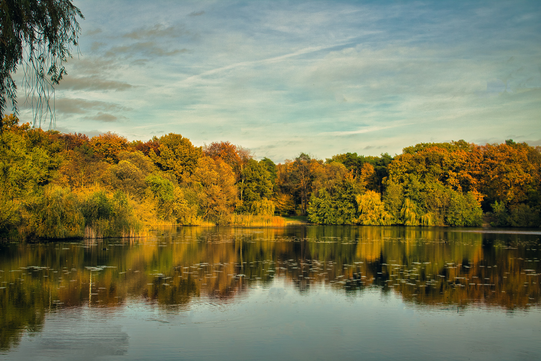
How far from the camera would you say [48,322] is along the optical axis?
880 cm

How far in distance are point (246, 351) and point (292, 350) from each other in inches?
32.8

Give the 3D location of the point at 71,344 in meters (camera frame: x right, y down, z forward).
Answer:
(-3.61, 2.98, 7.51)

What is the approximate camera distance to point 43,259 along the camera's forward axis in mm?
18250

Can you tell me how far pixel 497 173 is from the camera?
56656 millimetres

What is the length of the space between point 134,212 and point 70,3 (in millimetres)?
25254

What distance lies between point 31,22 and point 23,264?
12.3m

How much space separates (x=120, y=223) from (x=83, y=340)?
24.1 m

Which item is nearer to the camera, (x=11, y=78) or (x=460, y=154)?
(x=11, y=78)

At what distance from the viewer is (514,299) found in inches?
448

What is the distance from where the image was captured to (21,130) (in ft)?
122

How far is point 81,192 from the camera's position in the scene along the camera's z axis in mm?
31906

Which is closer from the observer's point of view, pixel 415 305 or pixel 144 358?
pixel 144 358

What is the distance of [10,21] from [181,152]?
5545cm

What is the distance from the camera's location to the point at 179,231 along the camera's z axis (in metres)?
39.1

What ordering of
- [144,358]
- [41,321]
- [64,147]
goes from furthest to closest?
[64,147]
[41,321]
[144,358]

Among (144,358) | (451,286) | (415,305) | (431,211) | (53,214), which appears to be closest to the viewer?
(144,358)

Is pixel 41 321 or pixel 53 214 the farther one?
pixel 53 214

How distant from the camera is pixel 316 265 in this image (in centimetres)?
1783

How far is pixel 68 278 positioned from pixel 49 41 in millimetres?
8610

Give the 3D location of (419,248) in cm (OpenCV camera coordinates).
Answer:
(920, 416, 2544)

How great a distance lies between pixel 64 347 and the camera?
24.1 ft

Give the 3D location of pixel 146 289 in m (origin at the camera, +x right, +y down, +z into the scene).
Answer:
(-3.68, 3.25, 12.28)
